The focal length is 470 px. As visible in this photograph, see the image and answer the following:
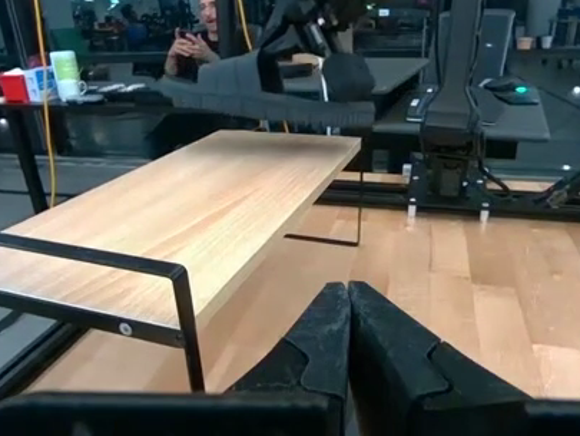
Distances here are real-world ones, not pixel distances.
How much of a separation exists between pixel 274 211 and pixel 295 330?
0.301 metres

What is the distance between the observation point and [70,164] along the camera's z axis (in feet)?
12.817

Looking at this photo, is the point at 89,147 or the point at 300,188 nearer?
the point at 300,188

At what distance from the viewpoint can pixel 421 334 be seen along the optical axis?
7.4 cm

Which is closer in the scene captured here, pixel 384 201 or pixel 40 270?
pixel 40 270

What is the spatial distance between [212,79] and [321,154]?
14.3 cm

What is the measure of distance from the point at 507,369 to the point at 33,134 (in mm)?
3570

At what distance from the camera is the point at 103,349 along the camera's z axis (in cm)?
45.0

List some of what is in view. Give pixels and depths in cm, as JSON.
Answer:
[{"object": "person", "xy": [195, 39], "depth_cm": 240.3}]

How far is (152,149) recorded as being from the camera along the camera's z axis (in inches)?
152.28

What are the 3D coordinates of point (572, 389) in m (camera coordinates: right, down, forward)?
(0.234, 0.142, 0.372)

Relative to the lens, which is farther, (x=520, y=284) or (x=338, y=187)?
(x=338, y=187)

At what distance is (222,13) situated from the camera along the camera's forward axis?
1110 millimetres

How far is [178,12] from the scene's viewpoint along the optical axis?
338.5 centimetres

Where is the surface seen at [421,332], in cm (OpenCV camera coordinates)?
(2.2, 1.9, 7.6)

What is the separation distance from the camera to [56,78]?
88.18 inches

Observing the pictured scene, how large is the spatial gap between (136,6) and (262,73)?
3401 mm

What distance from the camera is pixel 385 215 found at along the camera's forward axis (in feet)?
2.345
